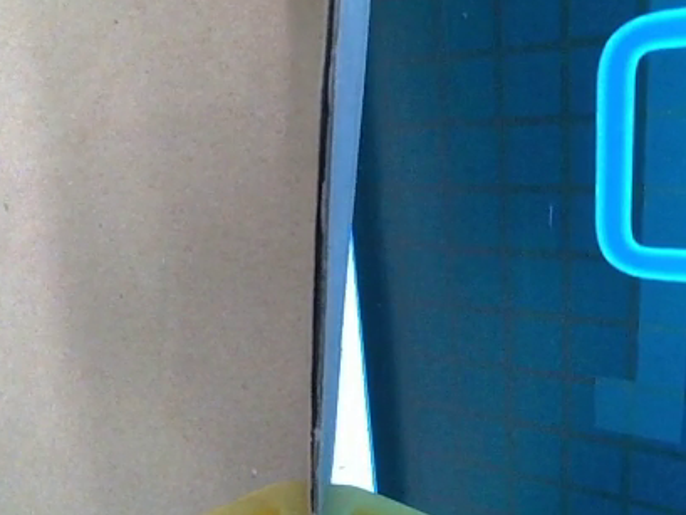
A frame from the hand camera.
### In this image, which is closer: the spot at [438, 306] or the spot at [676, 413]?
Looking at the spot at [438, 306] and the spot at [676, 413], what sits nearer the lens is the spot at [676, 413].

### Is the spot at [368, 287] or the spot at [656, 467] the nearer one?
Between the spot at [656, 467] and the spot at [368, 287], the nearer to the camera turns out to be the spot at [656, 467].

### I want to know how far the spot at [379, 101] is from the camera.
In this image, the depth of the spot at [379, 101] is roughly 404 millimetres.

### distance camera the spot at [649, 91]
The spot at [649, 91] appears at a camera distance of 329 millimetres.

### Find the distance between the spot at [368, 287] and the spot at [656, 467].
From the spot at [368, 287] to the spot at [656, 467] it is 201 millimetres.

